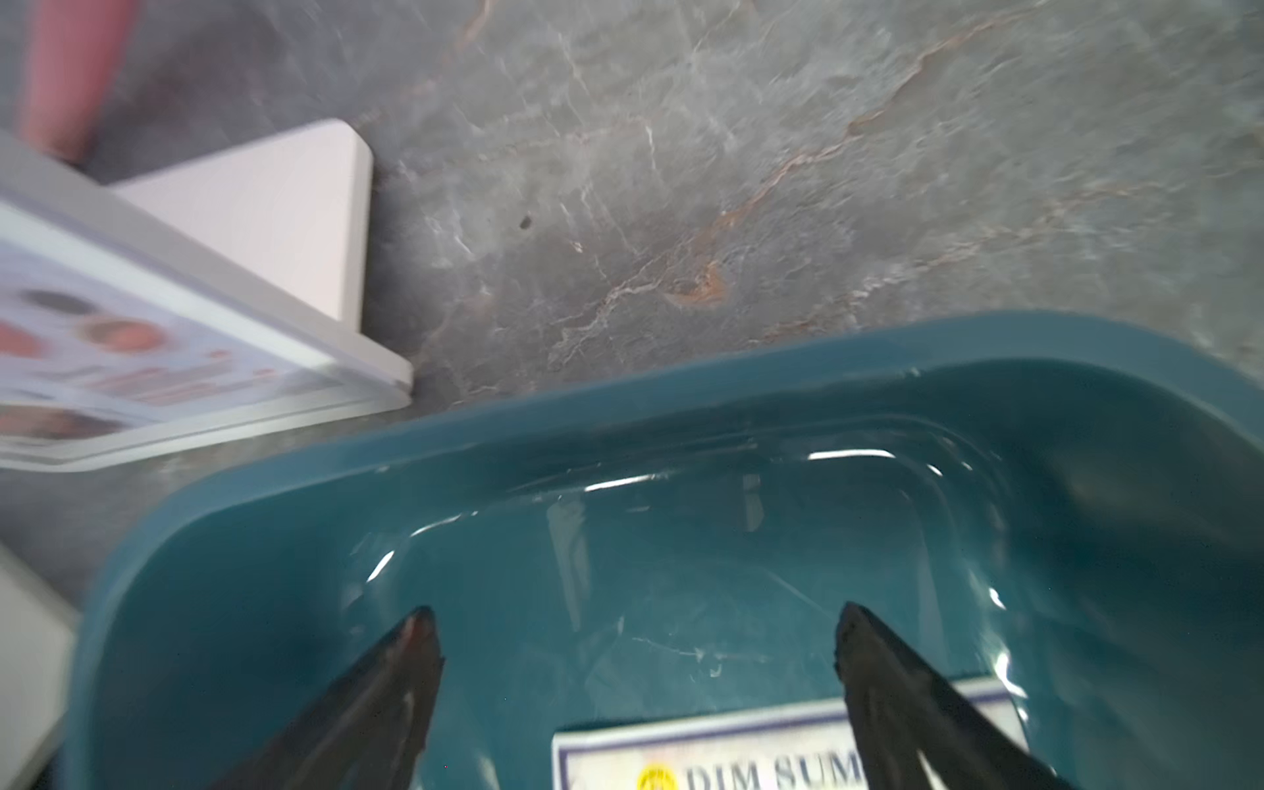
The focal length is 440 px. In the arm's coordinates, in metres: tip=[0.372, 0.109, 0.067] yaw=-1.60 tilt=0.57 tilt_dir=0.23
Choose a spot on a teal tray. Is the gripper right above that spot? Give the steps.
Teal tray: at (731, 533)
Where the gripper would land: (662, 564)
Offset right in the picture ≈ 0.023 m
Offset up in the picture ≈ 0.011 m
Picture right, in the arm's axes = (cos(yaw), sin(yaw)) = (cos(-1.60), sin(-1.60)) = (-0.029, -1.000)
Picture up, in the arm's axes = (-sin(yaw), cos(yaw)) = (1.000, -0.029)
Move = offset right × picture right + offset up × picture up = 0.023 × (-0.029, -1.000) + 0.011 × (1.000, -0.029) = (0.010, -0.023) m
Goal = tip + move = (0.372, 0.109) + (0.010, -0.023) = (0.382, 0.086) m
Length of the move = √(0.010² + (-0.023)²) = 0.025 m
Lined up (within 0.02 m)? 0.025 ≥ 0.02, so no
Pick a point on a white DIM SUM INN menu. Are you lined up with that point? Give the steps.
White DIM SUM INN menu: at (787, 747)
Where the gripper would land: (662, 564)
Offset right in the picture ≈ 0.038 m
Offset up in the picture ≈ -0.049 m
Picture right, in the arm's axes = (cos(yaw), sin(yaw)) = (cos(-1.60), sin(-1.60)) = (-0.029, -1.000)
Picture up, in the arm's axes = (-sin(yaw), cos(yaw)) = (1.000, -0.029)
Move = offset right × picture right + offset up × picture up = 0.038 × (-0.029, -1.000) + (-0.049) × (1.000, -0.029) = (-0.050, -0.037) m
Goal = tip + move = (0.372, 0.109) + (-0.050, -0.037) = (0.322, 0.072) m
Length of the move = √((-0.050)² + (-0.037)²) = 0.062 m
Lined up (within 0.02 m)? 0.062 ≥ 0.02, so no
